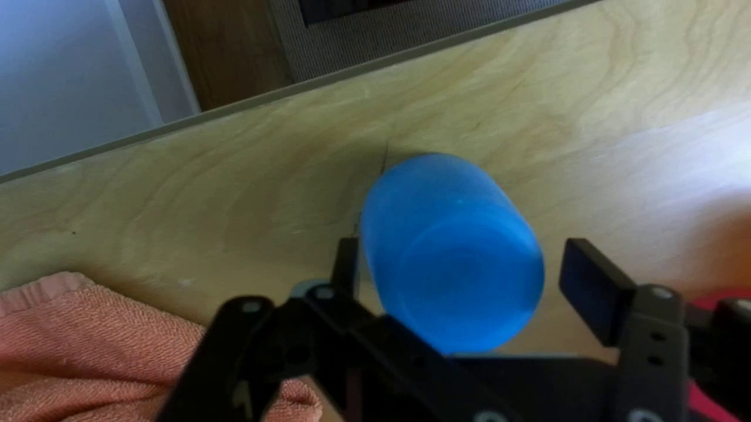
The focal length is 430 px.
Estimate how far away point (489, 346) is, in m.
0.155
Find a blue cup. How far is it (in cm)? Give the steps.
Position in the image: (449, 242)
Edge pixels: (382, 304), (513, 206)
Span in pixels = √((513 - 382)² + (304 - 206)²) = 164 px
Real span ≈ 5.9 cm
Distance = focal length · real span / span in pixels = 430 · 5.9 / 164 = 15.5 cm
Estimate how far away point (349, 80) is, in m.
0.211
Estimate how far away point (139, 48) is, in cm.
79.8
